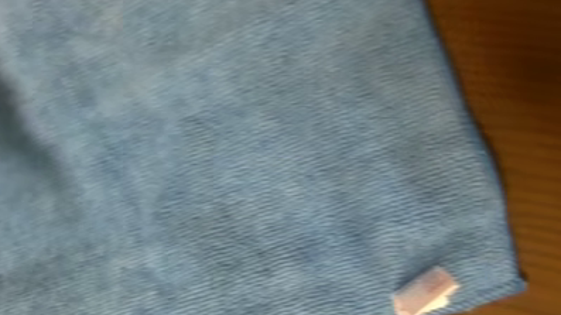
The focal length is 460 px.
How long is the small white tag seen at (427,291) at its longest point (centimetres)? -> Around 2.8 centimetres, longest side.
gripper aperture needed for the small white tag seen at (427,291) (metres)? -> Probably around 0.015 metres.
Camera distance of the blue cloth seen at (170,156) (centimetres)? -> The camera is 20.6 centimetres from the blue cloth seen at (170,156).
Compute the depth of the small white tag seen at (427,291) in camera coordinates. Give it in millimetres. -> I'd estimate 192 millimetres.
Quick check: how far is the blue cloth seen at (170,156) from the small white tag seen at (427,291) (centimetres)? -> Looks like 12.7 centimetres.
